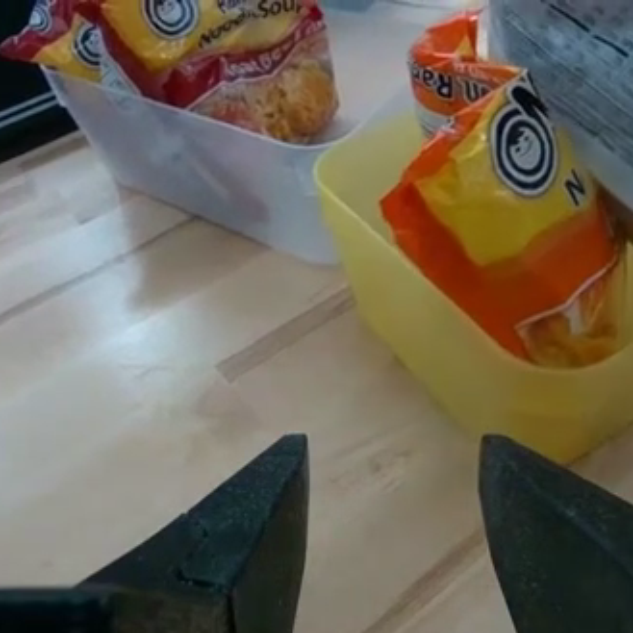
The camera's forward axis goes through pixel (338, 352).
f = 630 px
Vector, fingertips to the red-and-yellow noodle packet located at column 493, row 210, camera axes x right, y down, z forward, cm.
(3.1, -5.6, 5.4)

